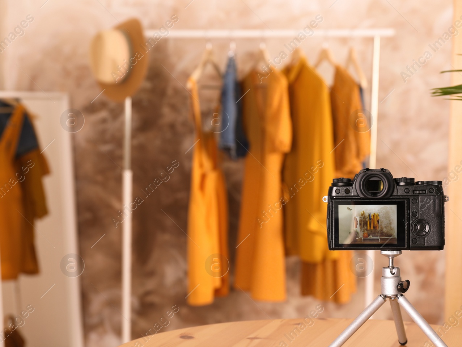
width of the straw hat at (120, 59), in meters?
0.31 m.
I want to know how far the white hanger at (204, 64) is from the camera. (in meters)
2.78 m.
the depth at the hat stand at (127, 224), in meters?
2.79 m.
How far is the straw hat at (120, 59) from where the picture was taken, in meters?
2.69 m.
